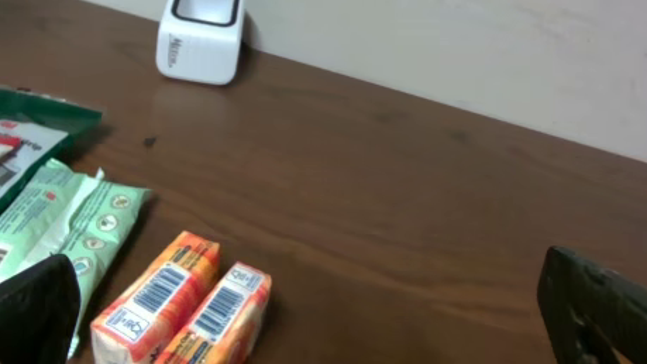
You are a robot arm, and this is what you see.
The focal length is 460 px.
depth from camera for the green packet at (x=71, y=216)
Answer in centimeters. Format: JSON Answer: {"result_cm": 28.4}
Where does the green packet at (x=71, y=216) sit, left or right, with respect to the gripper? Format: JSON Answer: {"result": "left"}
